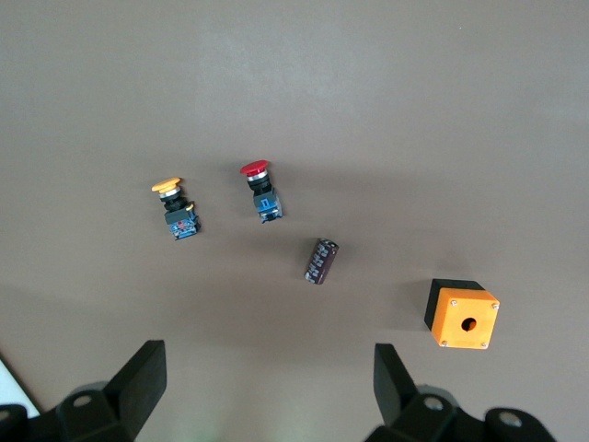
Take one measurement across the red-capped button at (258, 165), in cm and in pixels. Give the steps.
Actual size ~ 3.8 cm
Endpoints: (241, 173), (268, 162)
Size in the image = sqrt((268 - 241)**2 + (173 - 162)**2) = 29 px
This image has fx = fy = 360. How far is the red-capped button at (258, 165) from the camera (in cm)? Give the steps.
Distance = focal length * actual size / size in the image = 360 * 3.8 / 29 = 47.2 cm
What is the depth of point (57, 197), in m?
0.499
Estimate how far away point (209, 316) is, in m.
0.556
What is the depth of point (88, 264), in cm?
52.8
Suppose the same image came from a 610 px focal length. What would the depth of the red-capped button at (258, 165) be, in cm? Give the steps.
Distance = focal length * actual size / size in the image = 610 * 3.8 / 29 = 79.9 cm
